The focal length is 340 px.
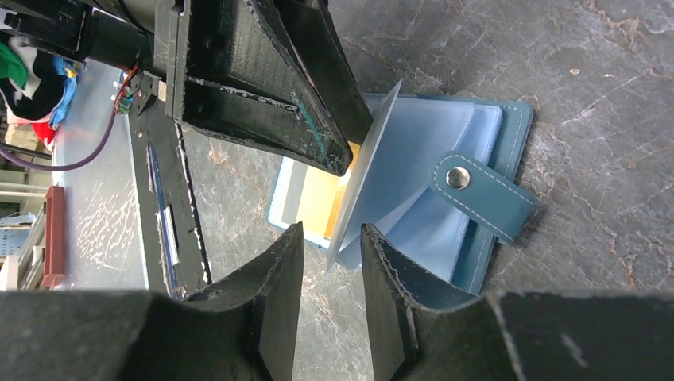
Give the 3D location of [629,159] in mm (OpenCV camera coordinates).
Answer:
(112, -12, 129)

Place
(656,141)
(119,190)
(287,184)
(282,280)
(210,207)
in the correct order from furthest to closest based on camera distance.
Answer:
(119,190) > (210,207) > (287,184) > (656,141) > (282,280)

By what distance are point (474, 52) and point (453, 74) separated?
0.01 metres

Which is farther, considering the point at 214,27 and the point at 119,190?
the point at 119,190

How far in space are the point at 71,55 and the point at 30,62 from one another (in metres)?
0.42

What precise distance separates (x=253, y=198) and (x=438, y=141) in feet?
0.56

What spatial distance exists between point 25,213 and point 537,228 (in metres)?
5.40

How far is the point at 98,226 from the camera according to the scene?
0.54 m

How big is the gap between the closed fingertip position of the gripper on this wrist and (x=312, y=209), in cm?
7.3

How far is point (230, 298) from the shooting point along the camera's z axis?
0.07 metres

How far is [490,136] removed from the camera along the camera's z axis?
153 millimetres

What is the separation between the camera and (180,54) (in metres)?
0.14

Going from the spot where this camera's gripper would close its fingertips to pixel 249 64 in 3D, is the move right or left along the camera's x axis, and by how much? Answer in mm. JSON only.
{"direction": "left", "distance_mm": 36}

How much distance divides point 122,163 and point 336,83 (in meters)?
0.43

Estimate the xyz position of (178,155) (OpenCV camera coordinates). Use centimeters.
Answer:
(-17.6, -4.1, 38.5)

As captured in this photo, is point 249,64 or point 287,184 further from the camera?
point 287,184

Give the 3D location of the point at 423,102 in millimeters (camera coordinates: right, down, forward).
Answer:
(45, -45, 175)

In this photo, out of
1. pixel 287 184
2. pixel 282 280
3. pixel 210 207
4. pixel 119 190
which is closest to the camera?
pixel 282 280

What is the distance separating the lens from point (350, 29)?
9.17 inches

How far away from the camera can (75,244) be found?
610mm

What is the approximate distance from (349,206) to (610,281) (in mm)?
107

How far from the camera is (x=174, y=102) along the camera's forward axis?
153 mm

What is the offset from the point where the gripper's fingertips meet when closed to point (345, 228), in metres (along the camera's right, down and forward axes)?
(0.006, 0.000, 0.013)

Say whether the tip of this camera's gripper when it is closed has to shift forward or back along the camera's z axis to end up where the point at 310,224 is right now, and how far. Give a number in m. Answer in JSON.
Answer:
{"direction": "forward", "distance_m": 0.071}

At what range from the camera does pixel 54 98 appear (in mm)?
769

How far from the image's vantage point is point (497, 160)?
15.4cm

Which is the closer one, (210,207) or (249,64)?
(249,64)
